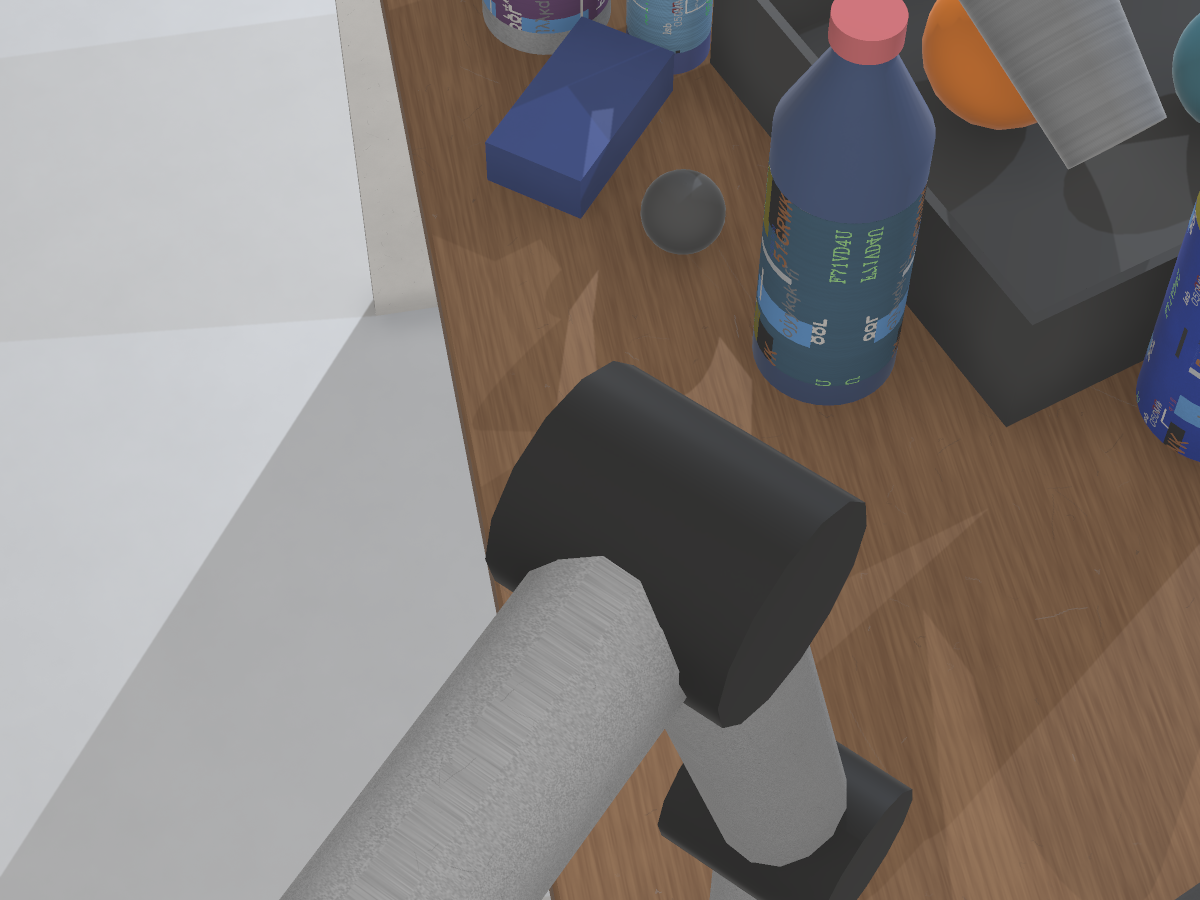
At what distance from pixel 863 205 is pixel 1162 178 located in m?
0.254

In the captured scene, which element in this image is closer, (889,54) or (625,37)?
(889,54)

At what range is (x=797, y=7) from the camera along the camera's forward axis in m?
1.155

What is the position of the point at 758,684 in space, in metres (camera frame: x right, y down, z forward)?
(0.034, 0.050, 0.485)

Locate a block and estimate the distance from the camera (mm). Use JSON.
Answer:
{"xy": [580, 117], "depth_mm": 1102}

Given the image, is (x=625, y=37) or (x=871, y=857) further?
(x=625, y=37)

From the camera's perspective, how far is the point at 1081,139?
101.7 centimetres

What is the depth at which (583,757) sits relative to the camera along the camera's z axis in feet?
1.497

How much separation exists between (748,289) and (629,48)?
0.473 ft

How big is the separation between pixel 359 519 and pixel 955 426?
100.7 cm

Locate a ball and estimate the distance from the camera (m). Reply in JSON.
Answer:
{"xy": [683, 211], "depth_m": 1.057}

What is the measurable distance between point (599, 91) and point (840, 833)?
51.2 centimetres

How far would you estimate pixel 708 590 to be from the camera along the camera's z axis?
0.457m

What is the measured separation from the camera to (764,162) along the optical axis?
112.2cm

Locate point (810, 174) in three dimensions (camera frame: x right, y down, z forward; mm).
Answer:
(85, -111, 919)

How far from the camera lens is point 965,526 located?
39.42 inches

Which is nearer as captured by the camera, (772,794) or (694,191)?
(772,794)

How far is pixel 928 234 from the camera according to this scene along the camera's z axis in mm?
1021

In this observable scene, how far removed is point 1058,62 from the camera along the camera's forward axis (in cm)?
101.0
